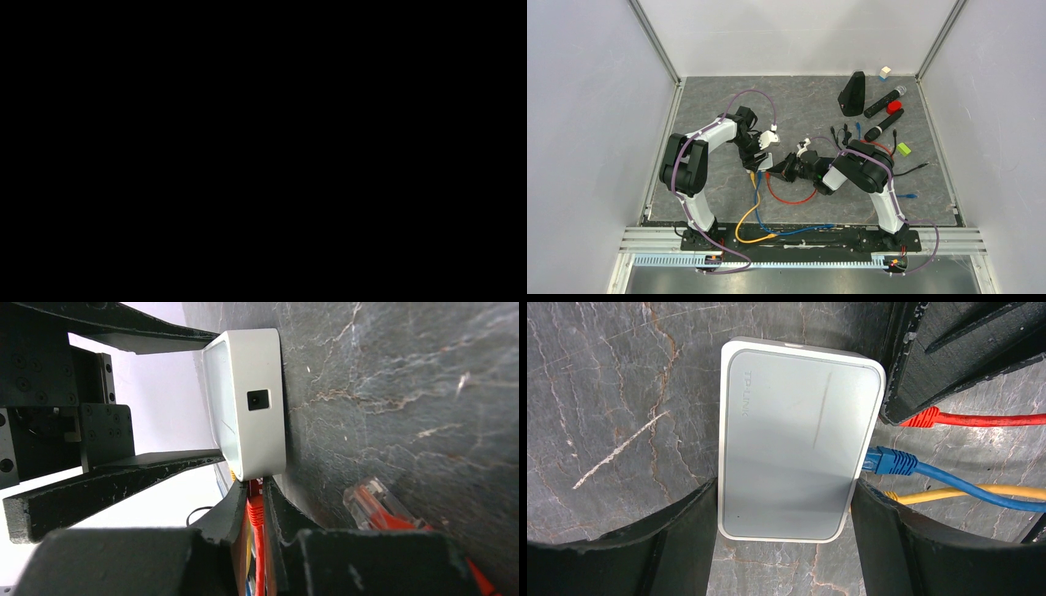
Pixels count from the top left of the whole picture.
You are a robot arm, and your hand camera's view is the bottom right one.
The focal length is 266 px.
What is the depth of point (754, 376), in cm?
10.7
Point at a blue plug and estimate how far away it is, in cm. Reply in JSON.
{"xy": [891, 461], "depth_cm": 14.0}
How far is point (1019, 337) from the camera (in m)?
0.09
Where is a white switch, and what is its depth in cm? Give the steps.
Location: (797, 443)
Opposite edges: (719, 437), (868, 443)
Apparent size = sqrt((868 - 719)^2 + (443 - 437)^2) = 149 px
True size ≈ 6.9 cm
Distance = focal length * true size / apparent size = 266 * 6.9 / 149 = 12.3 cm
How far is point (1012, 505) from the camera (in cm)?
16.1
